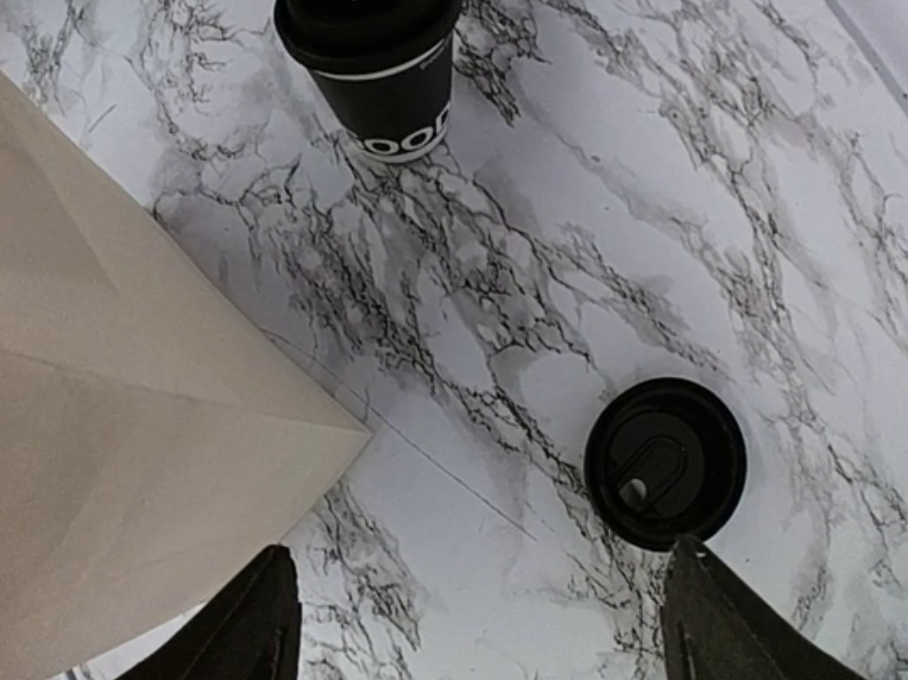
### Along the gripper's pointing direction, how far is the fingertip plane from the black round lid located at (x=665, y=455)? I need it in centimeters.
roughly 15.9 cm

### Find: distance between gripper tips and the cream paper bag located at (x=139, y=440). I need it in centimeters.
roughly 6.5 cm

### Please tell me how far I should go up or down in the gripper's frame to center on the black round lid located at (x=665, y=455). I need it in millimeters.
down: 122 mm

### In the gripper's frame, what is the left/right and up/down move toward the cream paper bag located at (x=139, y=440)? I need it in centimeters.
left: 6.0 cm, then up: 2.4 cm

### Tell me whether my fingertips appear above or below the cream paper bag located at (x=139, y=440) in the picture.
below

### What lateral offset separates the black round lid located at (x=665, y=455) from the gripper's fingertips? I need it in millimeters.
right: 100 mm

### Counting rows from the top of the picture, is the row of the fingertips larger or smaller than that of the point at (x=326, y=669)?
smaller

